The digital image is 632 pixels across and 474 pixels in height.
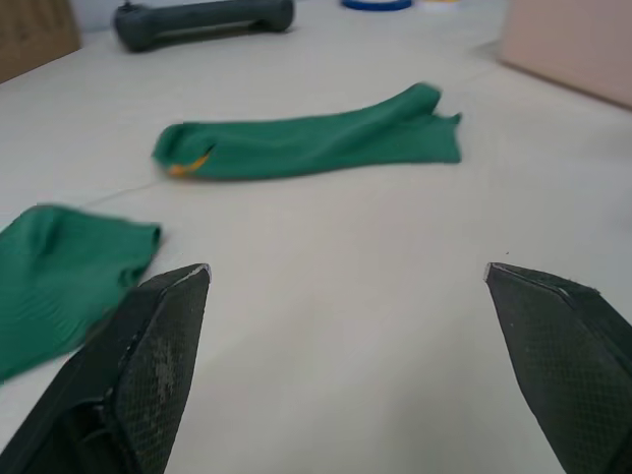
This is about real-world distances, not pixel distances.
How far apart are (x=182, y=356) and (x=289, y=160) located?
0.20 metres

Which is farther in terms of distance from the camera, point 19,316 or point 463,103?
point 463,103

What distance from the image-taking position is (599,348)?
2.42 inches

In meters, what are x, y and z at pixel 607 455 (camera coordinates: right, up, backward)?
(0.044, -0.033, -0.060)

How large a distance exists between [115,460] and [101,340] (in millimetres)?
18

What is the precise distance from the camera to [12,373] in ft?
0.52

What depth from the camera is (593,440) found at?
0.06 metres

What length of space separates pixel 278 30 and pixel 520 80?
29.9 cm

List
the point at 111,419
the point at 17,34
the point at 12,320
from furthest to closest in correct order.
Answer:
the point at 17,34, the point at 12,320, the point at 111,419

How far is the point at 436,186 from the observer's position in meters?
0.26

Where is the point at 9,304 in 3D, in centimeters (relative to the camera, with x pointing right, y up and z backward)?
(-13.5, -3.0, -17.5)

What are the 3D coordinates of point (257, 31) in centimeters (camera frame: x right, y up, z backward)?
(-7.7, 27.2, -52.9)

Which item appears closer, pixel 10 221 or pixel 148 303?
pixel 148 303

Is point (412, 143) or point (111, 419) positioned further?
point (412, 143)

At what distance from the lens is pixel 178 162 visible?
26.1 cm

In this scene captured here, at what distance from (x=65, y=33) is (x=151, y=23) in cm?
11.4

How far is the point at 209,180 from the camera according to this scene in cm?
26.3

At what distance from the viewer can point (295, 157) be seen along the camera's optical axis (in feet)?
0.89

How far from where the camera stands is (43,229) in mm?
197

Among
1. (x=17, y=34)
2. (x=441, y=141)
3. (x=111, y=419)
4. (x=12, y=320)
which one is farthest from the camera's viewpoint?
(x=17, y=34)

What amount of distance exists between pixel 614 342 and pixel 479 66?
422mm

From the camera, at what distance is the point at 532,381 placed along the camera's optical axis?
8.1 centimetres

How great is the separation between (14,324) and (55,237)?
49 millimetres
